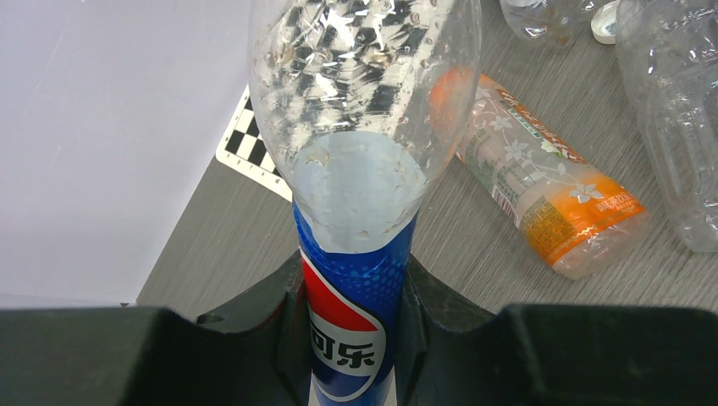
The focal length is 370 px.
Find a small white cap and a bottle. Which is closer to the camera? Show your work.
Small white cap: pixel (604, 19), depth ≈ 27.8 cm
Bottle: pixel (579, 217), depth ≈ 20.4 cm
Comparison: 20.4 < 27.8
Closer: bottle
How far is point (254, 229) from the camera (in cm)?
49.1
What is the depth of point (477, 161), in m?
0.266
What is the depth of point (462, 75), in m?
0.076
